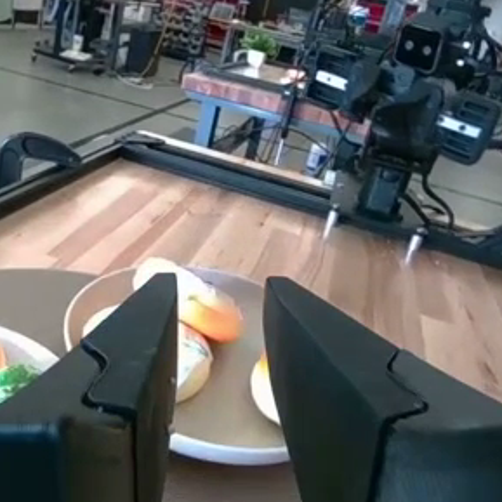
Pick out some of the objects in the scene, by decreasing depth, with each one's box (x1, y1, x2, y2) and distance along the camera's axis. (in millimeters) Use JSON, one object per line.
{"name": "black computer tower", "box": [125, 26, 162, 76], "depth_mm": 5823}
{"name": "green potted plant", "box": [240, 33, 280, 69], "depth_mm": 2725}
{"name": "wooden workbench", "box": [182, 64, 367, 146], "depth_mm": 1975}
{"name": "orange toy food", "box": [132, 259, 243, 342], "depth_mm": 363}
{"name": "beige plate", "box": [63, 268, 288, 466], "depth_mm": 330}

